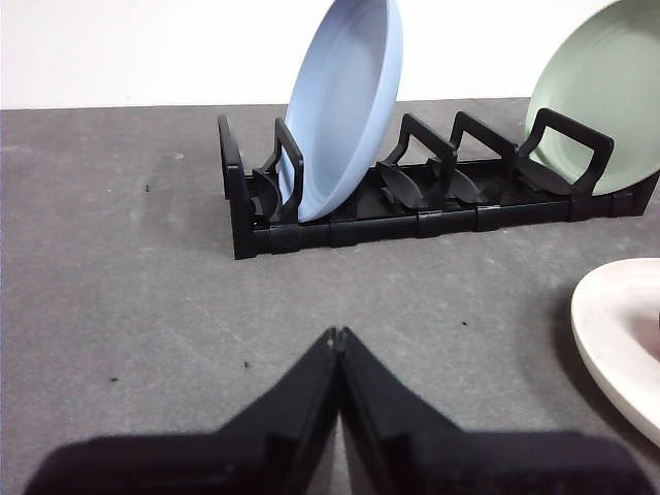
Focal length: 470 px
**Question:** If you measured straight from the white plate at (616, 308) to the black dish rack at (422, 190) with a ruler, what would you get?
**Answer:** That's roughly 0.200 m.

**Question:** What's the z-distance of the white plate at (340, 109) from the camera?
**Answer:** About 0.414 m from the camera.

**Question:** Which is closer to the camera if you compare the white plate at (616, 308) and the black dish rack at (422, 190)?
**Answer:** Going with the white plate.

